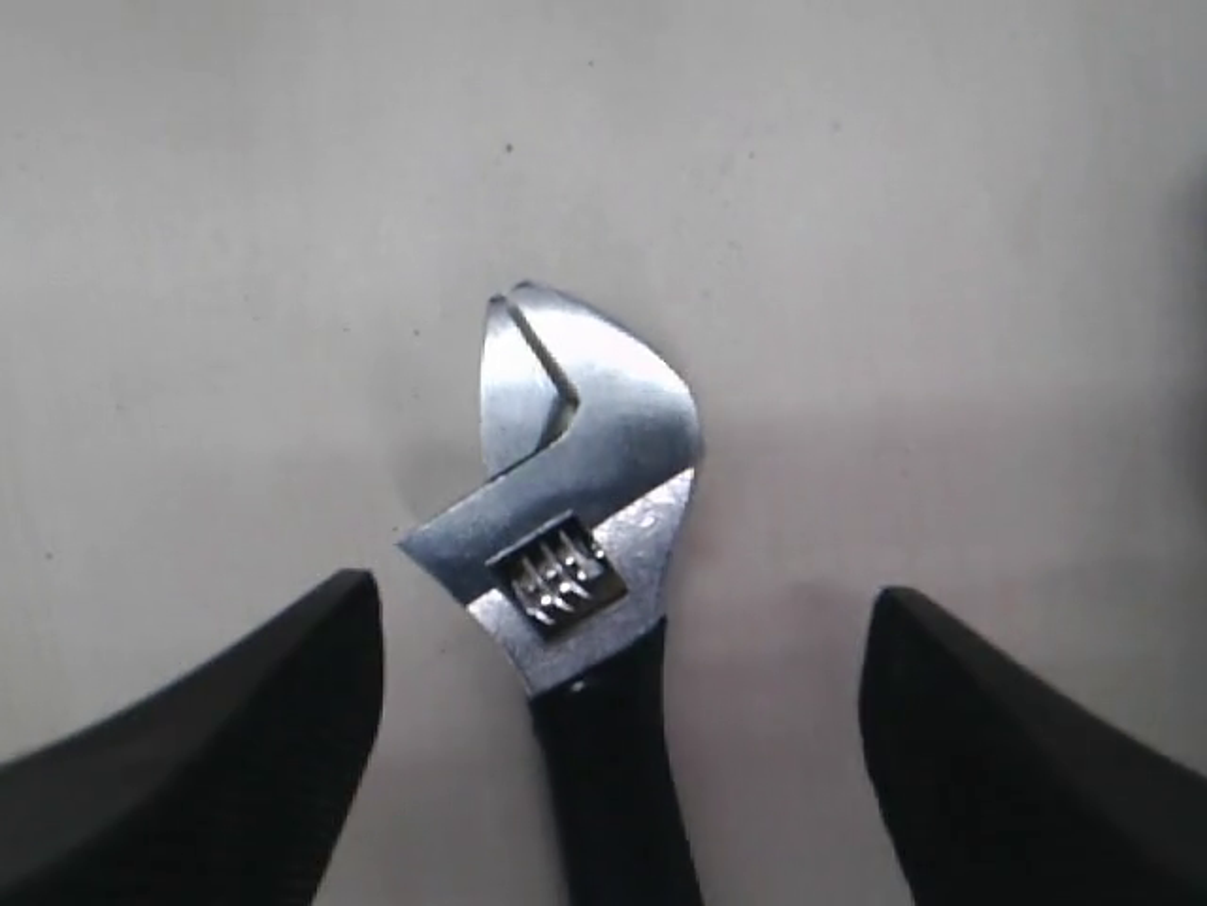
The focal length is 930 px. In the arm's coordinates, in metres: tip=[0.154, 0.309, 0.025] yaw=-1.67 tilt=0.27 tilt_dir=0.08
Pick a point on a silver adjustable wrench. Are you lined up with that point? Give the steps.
Silver adjustable wrench: pixel (555, 552)
Going straight down, the gripper lands at: (615, 622)
Offset right in the picture ≈ -0.010 m
Offset up in the picture ≈ 0.010 m
Picture right, in the arm's axes = (cos(yaw), sin(yaw)) = (cos(-1.67), sin(-1.67)) = (-0.099, -0.995)
Picture up, in the arm's axes = (-sin(yaw), cos(yaw)) = (0.995, -0.099)
Move = offset right * picture right + offset up * picture up = -0.010 * (-0.099, -0.995) + 0.010 * (0.995, -0.099) = (0.011, 0.009) m
Goal = tip + move = (0.154, 0.309) + (0.011, 0.009) = (0.165, 0.318) m
Distance to move = sqrt(0.011^2 + 0.009^2) = 0.014 m
Lined up (within 0.02 m)? 0.014 < 0.02, so yes
